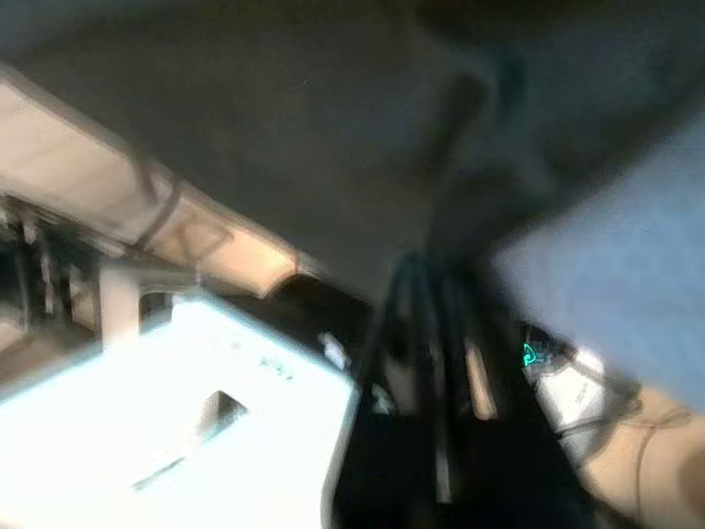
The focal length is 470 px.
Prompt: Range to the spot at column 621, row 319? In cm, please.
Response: 11.3 cm or so.

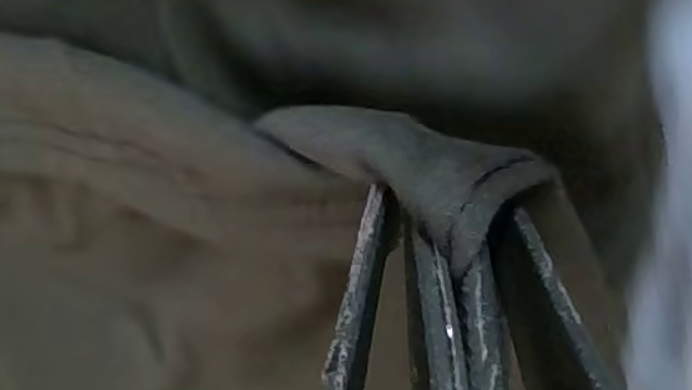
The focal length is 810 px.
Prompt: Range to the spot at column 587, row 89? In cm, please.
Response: 17.7 cm or so.

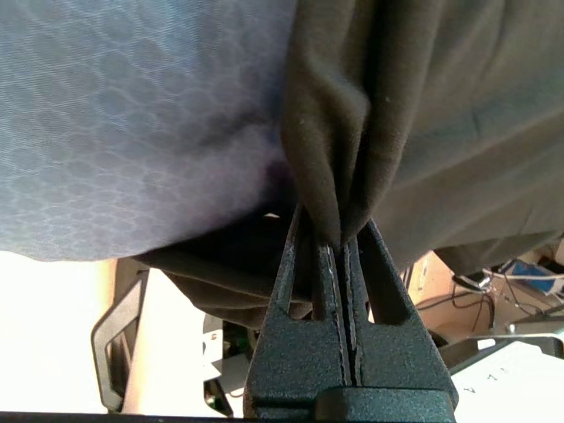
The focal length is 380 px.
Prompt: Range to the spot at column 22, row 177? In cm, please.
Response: 10.5 cm or so.

